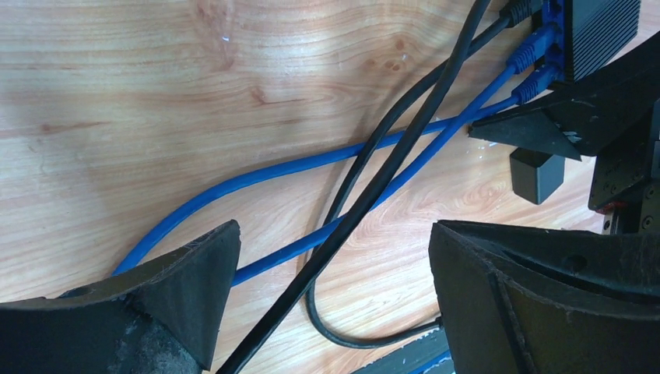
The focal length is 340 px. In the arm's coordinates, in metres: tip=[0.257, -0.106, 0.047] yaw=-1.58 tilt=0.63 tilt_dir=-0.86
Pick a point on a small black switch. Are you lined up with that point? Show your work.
Small black switch: at (537, 167)
Going straight down, the gripper lands at: (295, 190)
Offset right in the picture ≈ 0.191 m
Offset up in the picture ≈ -0.017 m, after correcting for the viewing angle (in raw pixels, the point is above the landing spot)
Picture right, in the arm's axes = (cos(yaw), sin(yaw)) = (cos(-1.58), sin(-1.58)) = (-0.009, -1.000)
Picture up, in the arm's axes = (-sin(yaw), cos(yaw)) = (1.000, -0.009)
Move = offset right * picture right + offset up * picture up = 0.191 * (-0.009, -1.000) + (-0.017) * (1.000, -0.009) = (-0.019, -0.191) m
New position = tip + move = (0.257, -0.106) + (-0.019, -0.191) = (0.238, -0.297) m
Distance to move = sqrt((-0.019)^2 + (-0.191)^2) = 0.192 m
Lined up (within 0.02 m)? 0.192 >= 0.02, so no
